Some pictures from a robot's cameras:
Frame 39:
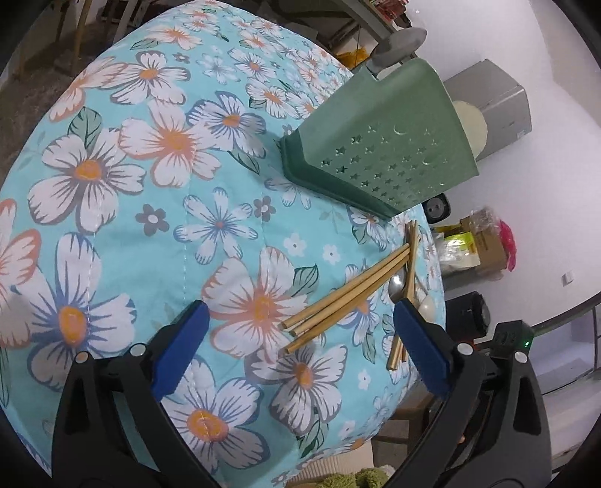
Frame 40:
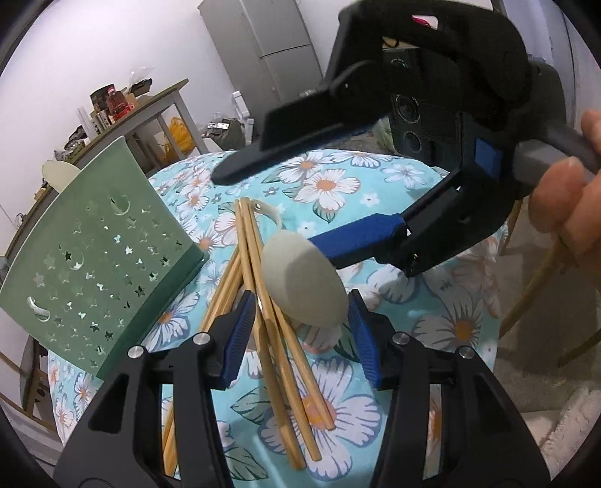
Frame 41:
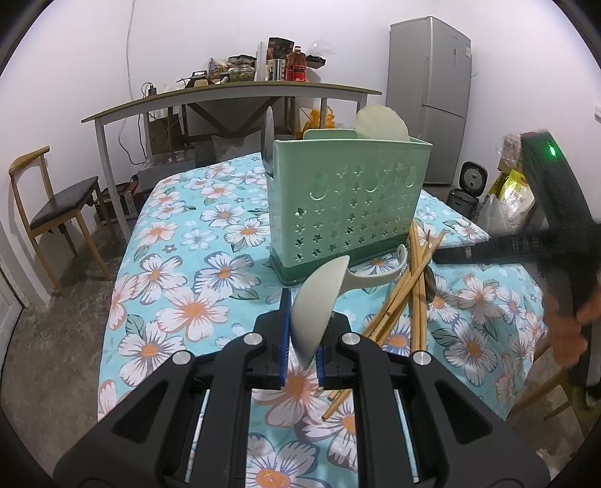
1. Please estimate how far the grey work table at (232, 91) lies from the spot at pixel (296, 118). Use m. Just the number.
1.195
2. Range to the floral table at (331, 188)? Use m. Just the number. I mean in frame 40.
0.216
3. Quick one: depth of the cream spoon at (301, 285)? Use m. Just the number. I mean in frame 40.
0.088
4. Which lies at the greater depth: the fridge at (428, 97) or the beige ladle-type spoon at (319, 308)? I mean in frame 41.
fridge
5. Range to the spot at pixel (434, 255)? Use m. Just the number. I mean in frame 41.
0.181
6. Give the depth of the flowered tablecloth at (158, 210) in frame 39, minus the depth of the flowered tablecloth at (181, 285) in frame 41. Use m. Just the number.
-0.110
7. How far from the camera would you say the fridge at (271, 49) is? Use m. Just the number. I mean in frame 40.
1.315
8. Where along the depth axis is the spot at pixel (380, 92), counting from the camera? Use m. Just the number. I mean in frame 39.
0.121
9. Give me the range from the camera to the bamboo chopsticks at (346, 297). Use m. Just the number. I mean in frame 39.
0.167
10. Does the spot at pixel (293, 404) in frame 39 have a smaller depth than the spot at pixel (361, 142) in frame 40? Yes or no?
yes
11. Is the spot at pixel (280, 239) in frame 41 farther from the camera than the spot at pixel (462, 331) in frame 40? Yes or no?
yes
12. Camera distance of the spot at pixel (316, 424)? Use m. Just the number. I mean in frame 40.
0.086
